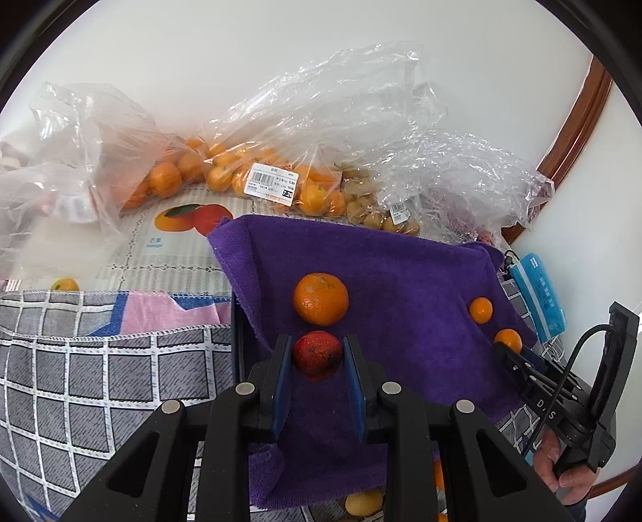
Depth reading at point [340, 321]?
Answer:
20.1 centimetres
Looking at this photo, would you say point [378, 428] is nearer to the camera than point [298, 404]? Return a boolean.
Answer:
true
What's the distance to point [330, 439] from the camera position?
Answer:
14.2 centimetres
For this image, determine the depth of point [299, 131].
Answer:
23.4 centimetres
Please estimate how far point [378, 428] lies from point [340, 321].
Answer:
13.9 centimetres
